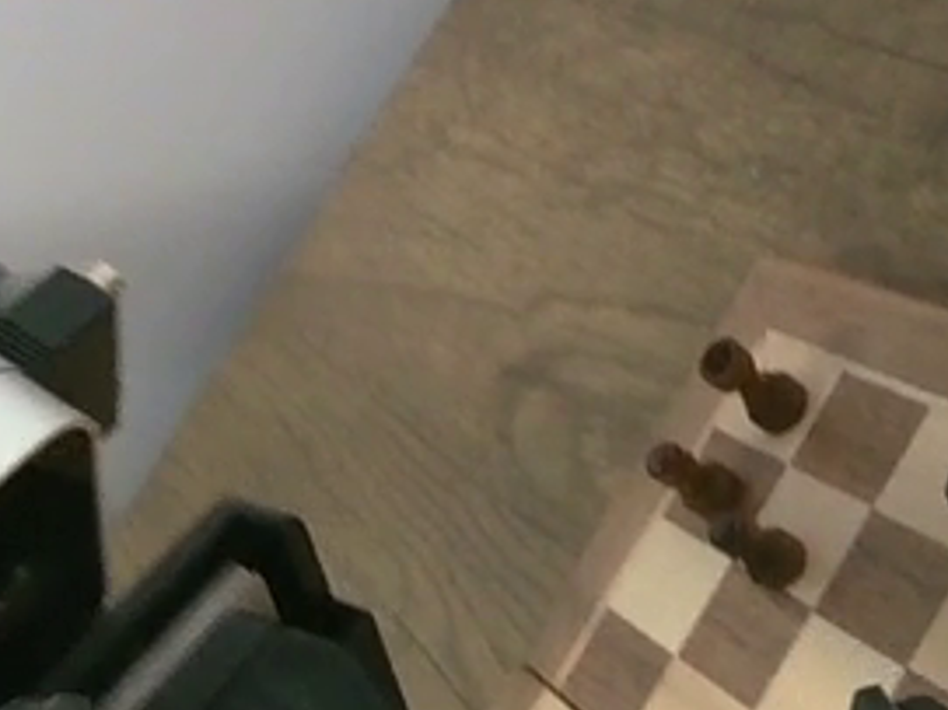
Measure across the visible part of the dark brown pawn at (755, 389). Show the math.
Actual size ≈ 3.3 cm
Endpoints: (701, 354), (798, 417)
Apparent size = √((798 − 701)² + (417 − 354)²) = 116 px
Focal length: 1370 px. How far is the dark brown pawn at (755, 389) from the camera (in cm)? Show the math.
Distance from the camera = focal length × actual size ÷ apparent size = 1370 × 3.3 ÷ 116 = 39.0 cm
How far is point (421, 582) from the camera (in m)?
0.496
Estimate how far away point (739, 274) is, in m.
0.454
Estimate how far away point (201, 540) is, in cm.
19.3
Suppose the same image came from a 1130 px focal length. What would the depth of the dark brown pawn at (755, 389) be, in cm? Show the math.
Distance from the camera = focal length × actual size ÷ apparent size = 1130 × 3.3 ÷ 116 = 32.1 cm
